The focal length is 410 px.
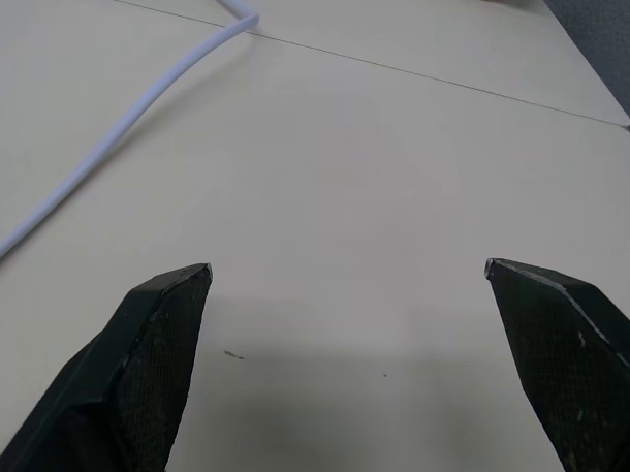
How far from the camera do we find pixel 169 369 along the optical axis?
75 millimetres

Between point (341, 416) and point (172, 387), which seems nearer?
point (172, 387)

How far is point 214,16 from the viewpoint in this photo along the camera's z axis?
24.0 cm

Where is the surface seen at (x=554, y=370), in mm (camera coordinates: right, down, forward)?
(44, 25, 74)

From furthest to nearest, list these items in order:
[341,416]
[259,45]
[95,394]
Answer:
[259,45], [341,416], [95,394]

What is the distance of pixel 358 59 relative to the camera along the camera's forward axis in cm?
24.9

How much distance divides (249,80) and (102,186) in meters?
0.096

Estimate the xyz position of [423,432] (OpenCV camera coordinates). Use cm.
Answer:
(3.1, 5.5, 11.4)

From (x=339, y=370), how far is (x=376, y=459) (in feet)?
0.085

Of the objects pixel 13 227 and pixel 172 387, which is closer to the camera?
pixel 172 387

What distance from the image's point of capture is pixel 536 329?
0.080 m

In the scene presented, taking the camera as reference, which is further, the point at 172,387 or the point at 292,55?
the point at 292,55

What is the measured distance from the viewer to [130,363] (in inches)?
2.38

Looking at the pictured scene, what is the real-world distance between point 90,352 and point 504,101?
0.282 meters

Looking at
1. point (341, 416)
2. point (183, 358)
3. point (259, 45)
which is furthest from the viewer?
point (259, 45)

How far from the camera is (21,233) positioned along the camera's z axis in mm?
124

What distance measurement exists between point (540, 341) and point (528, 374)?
0.010 metres

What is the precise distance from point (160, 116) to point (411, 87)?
0.150 m

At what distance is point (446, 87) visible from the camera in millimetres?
259

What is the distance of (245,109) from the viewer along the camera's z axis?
18.9cm

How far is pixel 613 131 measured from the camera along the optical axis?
0.290 m

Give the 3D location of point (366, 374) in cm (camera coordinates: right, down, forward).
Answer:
(1.6, 4.2, 12.4)

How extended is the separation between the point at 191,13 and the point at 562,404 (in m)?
0.256
